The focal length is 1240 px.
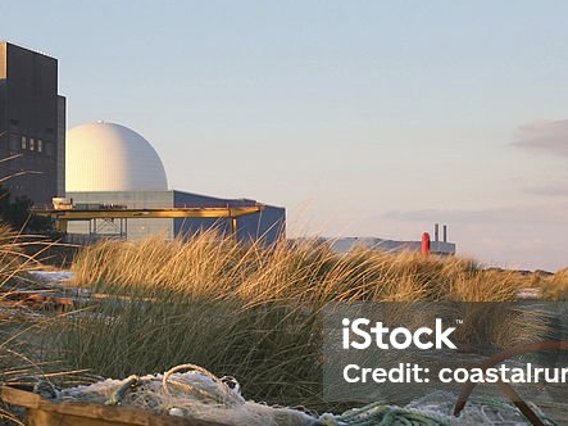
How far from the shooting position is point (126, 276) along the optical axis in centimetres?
888

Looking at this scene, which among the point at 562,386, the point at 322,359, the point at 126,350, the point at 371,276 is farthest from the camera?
the point at 562,386

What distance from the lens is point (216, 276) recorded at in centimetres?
923

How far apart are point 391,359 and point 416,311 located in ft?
10.7

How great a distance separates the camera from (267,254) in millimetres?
10912

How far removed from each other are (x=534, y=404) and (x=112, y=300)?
5.28 m

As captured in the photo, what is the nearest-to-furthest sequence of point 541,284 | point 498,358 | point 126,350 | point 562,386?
point 498,358 < point 126,350 < point 562,386 < point 541,284

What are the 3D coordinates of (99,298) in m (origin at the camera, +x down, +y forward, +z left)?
(0.55, 8.01, 1.20)

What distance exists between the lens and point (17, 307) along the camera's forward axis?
7.12 meters

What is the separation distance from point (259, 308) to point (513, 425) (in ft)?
8.43

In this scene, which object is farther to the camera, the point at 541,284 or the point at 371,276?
the point at 541,284

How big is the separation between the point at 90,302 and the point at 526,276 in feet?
55.5

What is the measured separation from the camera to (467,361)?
15009 mm

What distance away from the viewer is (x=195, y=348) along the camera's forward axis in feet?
24.5

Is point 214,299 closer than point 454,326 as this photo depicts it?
Yes

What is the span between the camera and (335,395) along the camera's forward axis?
8.71m

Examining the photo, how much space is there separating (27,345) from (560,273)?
2096 cm

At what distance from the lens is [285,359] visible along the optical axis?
324 inches

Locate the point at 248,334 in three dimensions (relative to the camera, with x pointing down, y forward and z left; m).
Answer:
(0.79, 8.09, 0.23)

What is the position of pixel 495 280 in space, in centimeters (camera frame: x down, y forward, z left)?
(97, 1826, -305)

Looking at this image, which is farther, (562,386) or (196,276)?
(562,386)

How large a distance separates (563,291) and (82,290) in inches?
663

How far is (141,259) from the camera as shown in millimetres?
9994
